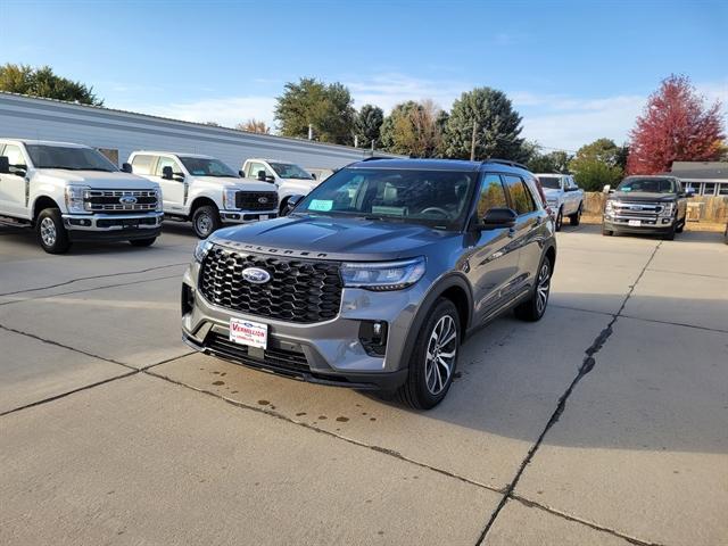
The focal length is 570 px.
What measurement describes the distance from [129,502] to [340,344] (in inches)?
53.7

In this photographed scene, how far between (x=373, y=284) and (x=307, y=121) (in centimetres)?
6104

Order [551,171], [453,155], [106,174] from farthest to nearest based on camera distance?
[551,171], [453,155], [106,174]

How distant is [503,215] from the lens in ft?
14.3

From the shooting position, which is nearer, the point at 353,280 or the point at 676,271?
the point at 353,280

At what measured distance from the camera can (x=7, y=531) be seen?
249 centimetres

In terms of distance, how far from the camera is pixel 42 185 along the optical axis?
966 cm

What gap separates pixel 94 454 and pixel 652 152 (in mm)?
45931

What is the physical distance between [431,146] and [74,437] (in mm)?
57256

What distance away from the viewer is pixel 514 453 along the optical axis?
11.1 ft

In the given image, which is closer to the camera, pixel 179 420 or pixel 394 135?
pixel 179 420

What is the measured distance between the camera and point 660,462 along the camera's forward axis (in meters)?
3.34

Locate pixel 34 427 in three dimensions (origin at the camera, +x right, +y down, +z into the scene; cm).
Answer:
(-198, 93, 343)

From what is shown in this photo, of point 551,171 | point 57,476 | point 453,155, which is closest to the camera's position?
point 57,476

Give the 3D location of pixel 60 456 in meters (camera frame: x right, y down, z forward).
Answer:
(-1.66, 1.01, 3.12)

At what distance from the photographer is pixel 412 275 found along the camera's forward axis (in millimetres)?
3561

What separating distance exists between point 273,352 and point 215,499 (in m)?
0.98

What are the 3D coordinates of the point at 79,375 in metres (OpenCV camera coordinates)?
(-2.12, 0.77, 4.23)

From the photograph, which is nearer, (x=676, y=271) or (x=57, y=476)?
(x=57, y=476)

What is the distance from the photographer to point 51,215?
31.1ft

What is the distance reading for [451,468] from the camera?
319cm

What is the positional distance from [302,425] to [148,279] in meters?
5.11

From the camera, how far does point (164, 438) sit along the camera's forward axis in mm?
3363
